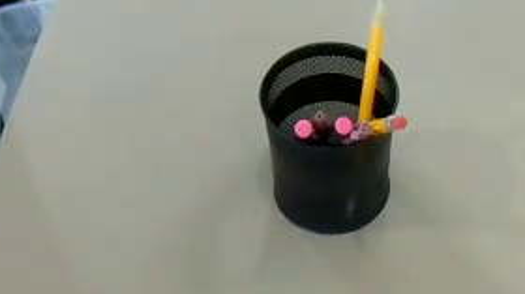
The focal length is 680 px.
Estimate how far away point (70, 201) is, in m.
0.501
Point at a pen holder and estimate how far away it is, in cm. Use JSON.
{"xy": [332, 161], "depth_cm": 38.3}
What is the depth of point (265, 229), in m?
0.468
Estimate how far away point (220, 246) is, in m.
0.466
